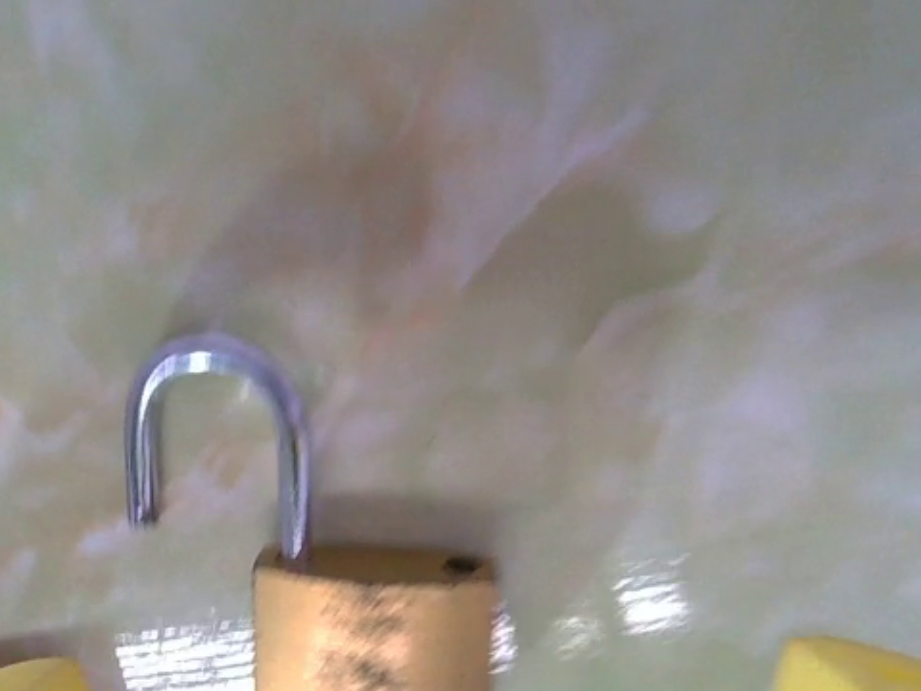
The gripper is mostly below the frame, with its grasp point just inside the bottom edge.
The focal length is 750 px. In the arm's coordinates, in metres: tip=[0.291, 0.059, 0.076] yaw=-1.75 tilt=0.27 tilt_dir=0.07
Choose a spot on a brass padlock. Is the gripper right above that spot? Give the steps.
Brass padlock: pixel (373, 651)
Going straight down, the gripper lands at: (447, 518)
Error right in the picture ~ -0.014 m
Error up in the picture ~ -0.020 m
Picture right, in the arm's axes = (cos(yaw), sin(yaw)) = (cos(-1.75), sin(-1.75)) = (-0.178, -0.984)
Picture up, in the arm's axes = (-sin(yaw), cos(yaw)) = (0.984, -0.178)
Move = error right * picture right + error up * picture up = -0.014 * (-0.178, -0.984) + (-0.020) * (0.984, -0.178) = (-0.017, 0.017) m
New position = tip + move = (0.291, 0.059) + (-0.017, 0.017) = (0.274, 0.076) m
Length of the move = sqrt((-0.017)**2 + 0.017**2) = 0.024 m
Lined up (within 0.02 m)? 0.024 >= 0.02, so no
